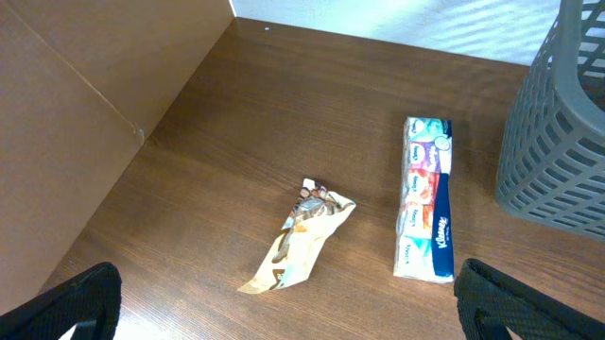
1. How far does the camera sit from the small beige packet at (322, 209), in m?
~0.480 m
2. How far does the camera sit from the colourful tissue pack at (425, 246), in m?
~0.431 m
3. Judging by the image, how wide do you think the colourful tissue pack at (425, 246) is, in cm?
~6.8 cm
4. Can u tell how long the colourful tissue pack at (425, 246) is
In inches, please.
~10.3 in
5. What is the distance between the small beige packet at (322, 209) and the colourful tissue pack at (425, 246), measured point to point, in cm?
~15.8 cm
